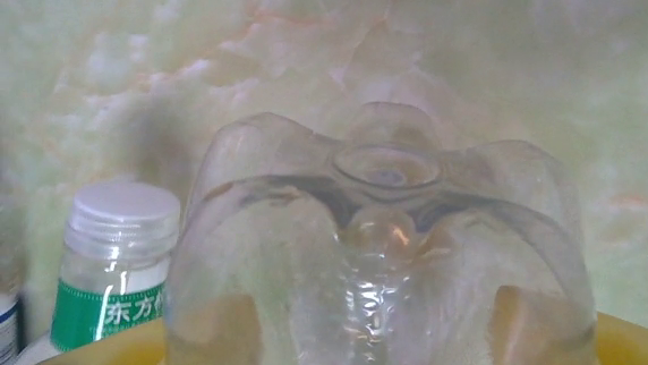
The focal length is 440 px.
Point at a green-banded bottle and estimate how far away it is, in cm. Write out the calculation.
Position in the image: (114, 268)
Endpoints: (61, 261), (165, 276)
Span in the image = √((165 − 61)² + (276 − 261)²) = 105 px
Actual span ≈ 4.1 cm
Depth = focal length × actual span ÷ span in the image = 440 × 4.1 ÷ 105 = 17.2 cm
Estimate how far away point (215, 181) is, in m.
0.197
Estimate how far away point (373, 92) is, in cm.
17.2
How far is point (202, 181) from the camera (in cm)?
20.0
